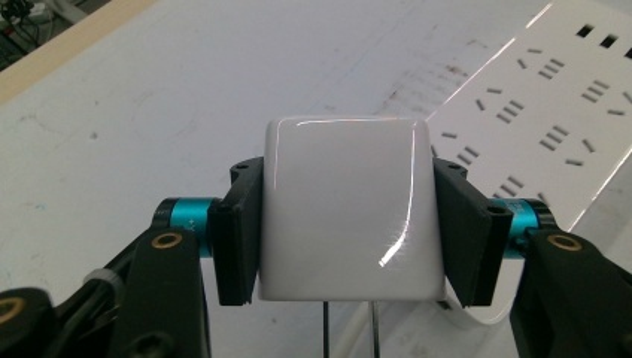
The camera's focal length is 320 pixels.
Q: With two side-by-side cameras at this spot, which would have the bigger pixel offset between views: the power strip at 532,126 or the glossy white plug adapter at 352,242?
A: the glossy white plug adapter
Q: Would a left-to-right scan of this photo reach the glossy white plug adapter at 352,242 before the power strip at 532,126?
A: yes
Q: Knock the power strip at 532,126 into the glossy white plug adapter at 352,242: which way does the glossy white plug adapter at 352,242 go on camera, left or right?
A: left
Q: Someone ordered these by distance from the lens, farthest first: the glossy white plug adapter at 352,242, then the power strip at 532,126. Is that wrong or correct?
A: wrong
